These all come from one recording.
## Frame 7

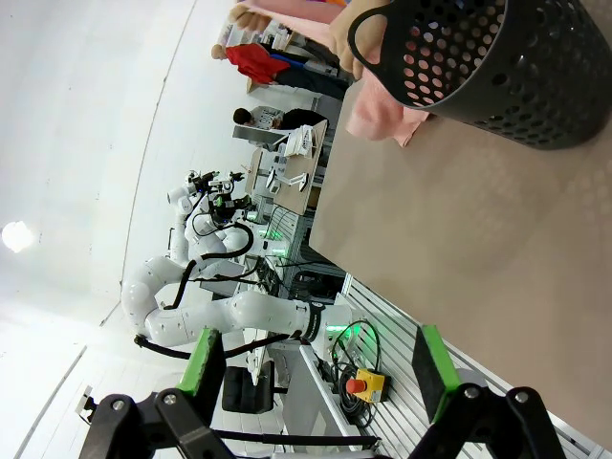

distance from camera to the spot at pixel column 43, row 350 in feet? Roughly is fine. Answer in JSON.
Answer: {"result_ft": 8}
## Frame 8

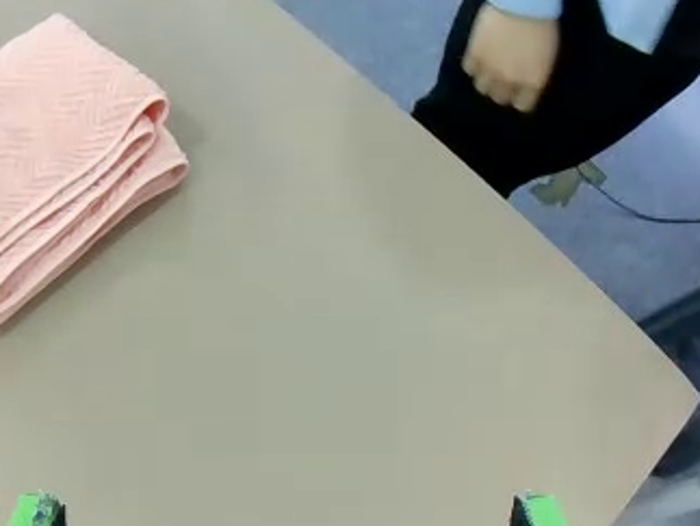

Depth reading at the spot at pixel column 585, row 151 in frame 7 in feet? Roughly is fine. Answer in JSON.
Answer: {"result_ft": 1}
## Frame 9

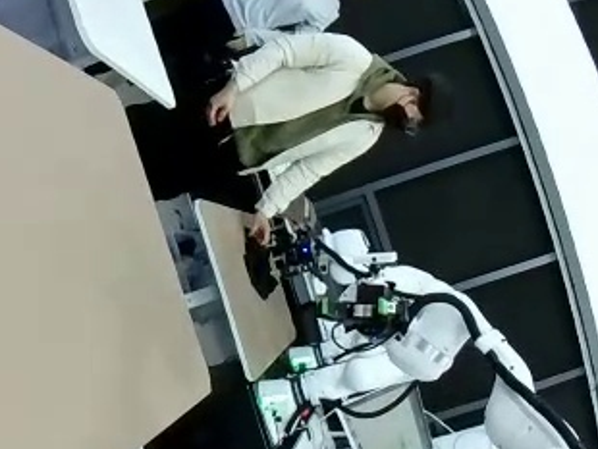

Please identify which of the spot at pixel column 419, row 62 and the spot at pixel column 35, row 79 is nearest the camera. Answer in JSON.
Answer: {"result": "spot at pixel column 35, row 79"}
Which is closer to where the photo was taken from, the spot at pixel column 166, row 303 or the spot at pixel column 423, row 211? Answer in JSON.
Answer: {"result": "spot at pixel column 166, row 303"}
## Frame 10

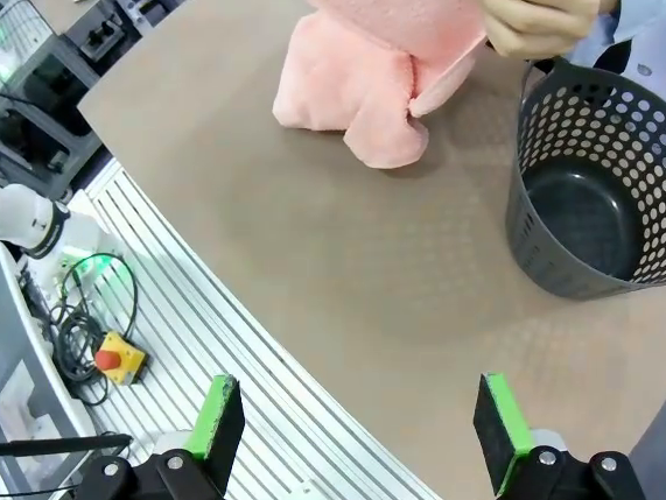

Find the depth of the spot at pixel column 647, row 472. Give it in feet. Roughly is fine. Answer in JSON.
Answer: {"result_ft": 3}
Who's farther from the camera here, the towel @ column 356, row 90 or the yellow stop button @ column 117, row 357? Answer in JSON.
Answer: {"result": "yellow stop button"}
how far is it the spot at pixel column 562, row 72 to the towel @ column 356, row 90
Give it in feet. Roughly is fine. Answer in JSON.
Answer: {"result_ft": 1}
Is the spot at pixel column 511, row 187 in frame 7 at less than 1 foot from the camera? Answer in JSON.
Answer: {"result": false}
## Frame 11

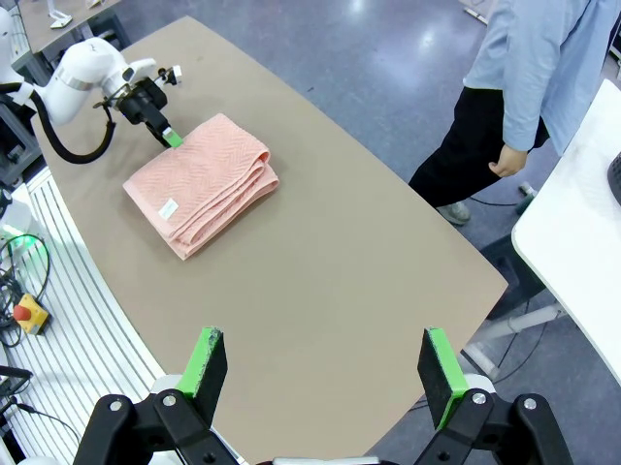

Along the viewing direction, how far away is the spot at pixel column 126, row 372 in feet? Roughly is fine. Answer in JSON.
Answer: {"result_ft": 2}
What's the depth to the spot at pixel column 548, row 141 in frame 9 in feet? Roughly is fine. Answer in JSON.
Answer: {"result_ft": 16}
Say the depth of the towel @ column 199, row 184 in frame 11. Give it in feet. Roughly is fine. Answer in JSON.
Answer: {"result_ft": 2}
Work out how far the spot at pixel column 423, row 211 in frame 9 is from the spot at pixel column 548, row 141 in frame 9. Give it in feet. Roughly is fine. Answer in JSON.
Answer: {"result_ft": 4}
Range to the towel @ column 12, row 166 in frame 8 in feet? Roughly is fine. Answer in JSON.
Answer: {"result_ft": 2}
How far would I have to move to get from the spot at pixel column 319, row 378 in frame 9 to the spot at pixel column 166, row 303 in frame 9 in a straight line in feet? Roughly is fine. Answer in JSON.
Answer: {"result_ft": 4}
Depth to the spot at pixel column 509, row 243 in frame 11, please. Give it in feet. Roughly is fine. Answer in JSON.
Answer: {"result_ft": 4}
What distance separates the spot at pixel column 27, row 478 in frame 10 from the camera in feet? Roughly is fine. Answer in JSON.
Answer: {"result_ft": 2}
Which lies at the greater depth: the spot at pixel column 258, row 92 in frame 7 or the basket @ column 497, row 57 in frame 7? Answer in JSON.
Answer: {"result": "spot at pixel column 258, row 92 in frame 7"}
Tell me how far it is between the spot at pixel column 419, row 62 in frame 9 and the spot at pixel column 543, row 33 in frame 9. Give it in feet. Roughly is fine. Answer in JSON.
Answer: {"result_ft": 3}
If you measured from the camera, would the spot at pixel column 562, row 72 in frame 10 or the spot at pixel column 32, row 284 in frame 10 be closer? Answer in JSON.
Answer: {"result": "spot at pixel column 562, row 72 in frame 10"}
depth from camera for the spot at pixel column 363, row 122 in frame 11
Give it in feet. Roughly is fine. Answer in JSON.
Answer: {"result_ft": 6}
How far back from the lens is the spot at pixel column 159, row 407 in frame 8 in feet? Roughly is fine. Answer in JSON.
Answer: {"result_ft": 2}
